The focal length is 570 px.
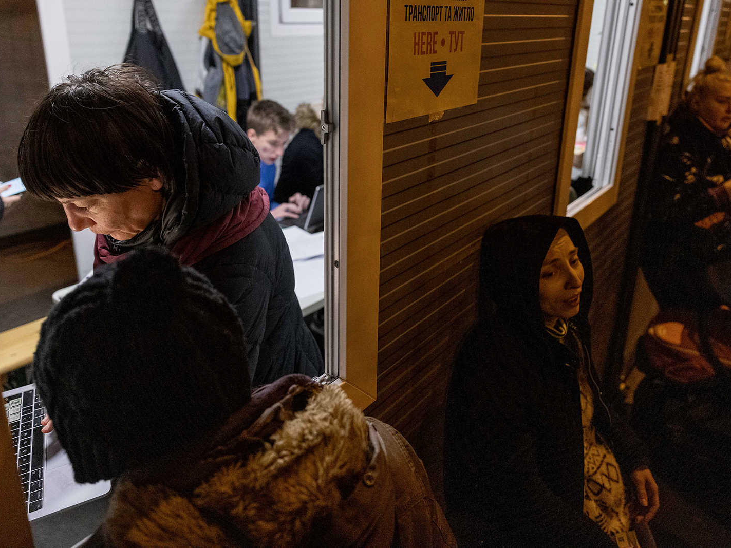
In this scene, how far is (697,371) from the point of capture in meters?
2.77

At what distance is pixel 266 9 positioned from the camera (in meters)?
5.00

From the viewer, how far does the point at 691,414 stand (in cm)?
264

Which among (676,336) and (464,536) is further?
(676,336)

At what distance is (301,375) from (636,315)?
11.4ft

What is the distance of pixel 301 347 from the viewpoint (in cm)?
157

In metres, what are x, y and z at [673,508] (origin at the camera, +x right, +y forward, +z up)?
(1.40, 2.63, -1.07)

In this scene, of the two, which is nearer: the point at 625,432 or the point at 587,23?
the point at 625,432

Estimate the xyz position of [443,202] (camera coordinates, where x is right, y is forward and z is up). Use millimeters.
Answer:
(251, 1849, 231)

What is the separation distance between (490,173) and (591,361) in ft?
2.52

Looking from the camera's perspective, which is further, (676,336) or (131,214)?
(676,336)

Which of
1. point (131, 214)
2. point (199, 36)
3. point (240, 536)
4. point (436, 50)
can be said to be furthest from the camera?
point (199, 36)

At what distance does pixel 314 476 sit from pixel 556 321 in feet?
4.53

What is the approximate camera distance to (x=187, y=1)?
4.50m

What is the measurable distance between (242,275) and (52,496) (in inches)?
21.7

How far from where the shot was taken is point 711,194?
11.0 feet

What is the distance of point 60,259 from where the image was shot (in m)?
3.75

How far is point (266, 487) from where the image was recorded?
769 mm

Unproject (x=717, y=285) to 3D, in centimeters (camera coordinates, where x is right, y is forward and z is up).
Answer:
(194, 319, -6)

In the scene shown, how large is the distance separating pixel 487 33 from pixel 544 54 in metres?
0.53

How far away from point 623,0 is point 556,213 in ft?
4.52

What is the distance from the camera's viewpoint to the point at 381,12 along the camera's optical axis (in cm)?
136

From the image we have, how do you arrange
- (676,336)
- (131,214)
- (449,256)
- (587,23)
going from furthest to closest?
(676,336) > (587,23) > (449,256) > (131,214)
